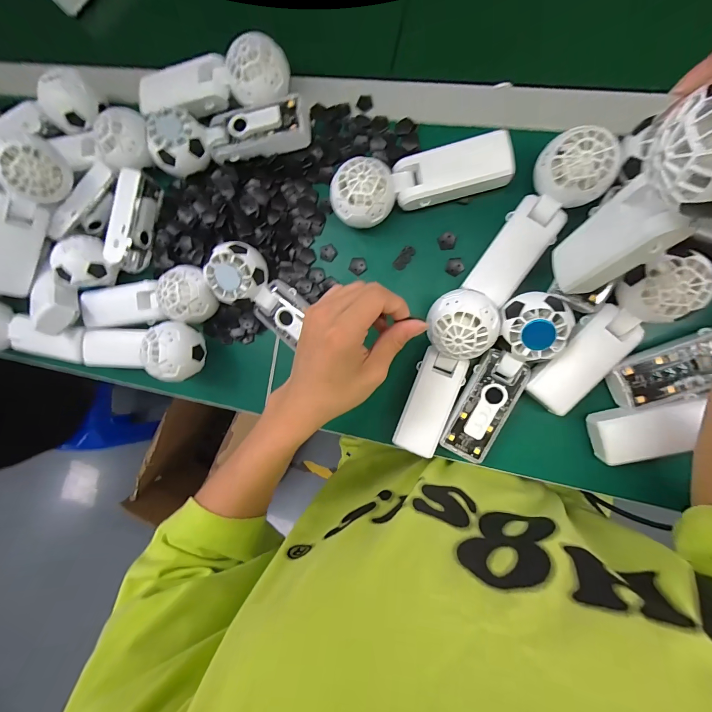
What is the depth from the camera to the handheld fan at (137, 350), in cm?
38.9
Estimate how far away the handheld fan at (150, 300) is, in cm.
39.0
